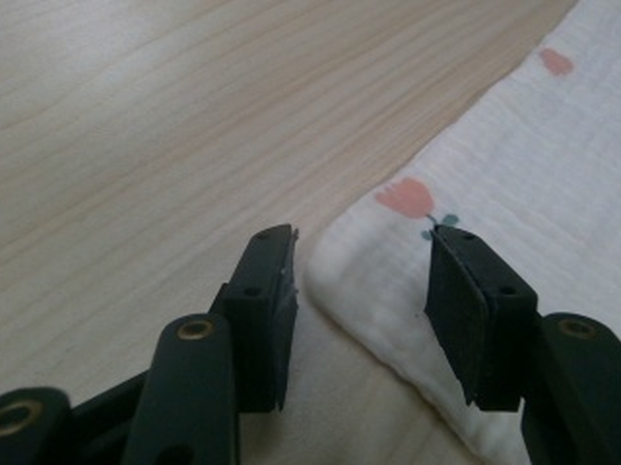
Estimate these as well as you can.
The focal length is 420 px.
estimated depth of the point at <344, 299>: 11 cm.
the point at <191, 241> depth (from camera): 12 cm.
the point at <439, 152> range from camera: 14 cm.
camera-to-point at <101, 150> distance: 13 cm.
camera-to-point at <210, 289> distance: 11 cm.
depth reading for the point at <439, 177>: 14 cm.
